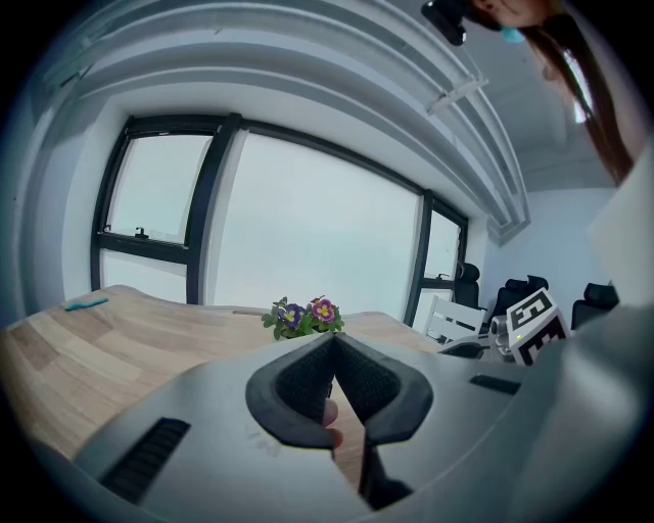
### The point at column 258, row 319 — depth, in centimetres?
51.9 centimetres

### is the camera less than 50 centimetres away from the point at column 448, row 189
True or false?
False

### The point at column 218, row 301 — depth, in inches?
32.1 inches

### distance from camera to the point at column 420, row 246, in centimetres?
128.7 centimetres

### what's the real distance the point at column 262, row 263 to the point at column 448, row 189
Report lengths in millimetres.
1628 millimetres

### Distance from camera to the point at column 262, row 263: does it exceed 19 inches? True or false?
True

